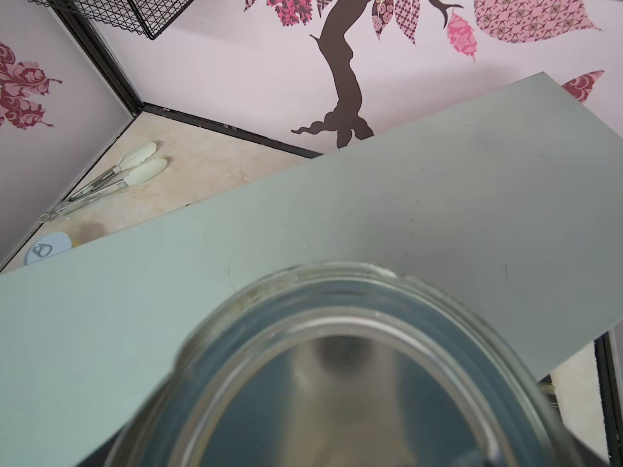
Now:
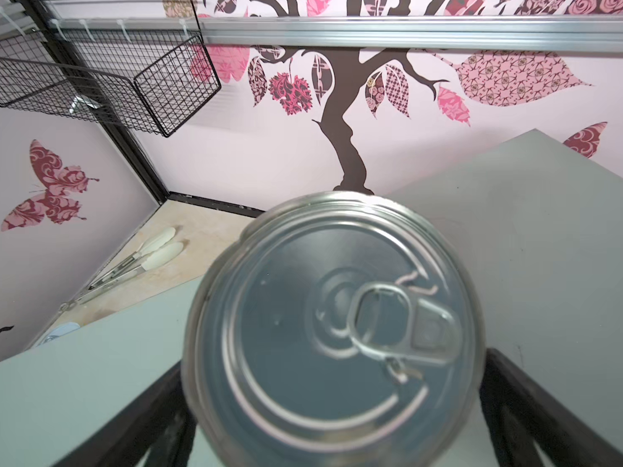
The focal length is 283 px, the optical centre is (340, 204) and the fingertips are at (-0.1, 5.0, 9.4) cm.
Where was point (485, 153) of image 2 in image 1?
[490, 95]
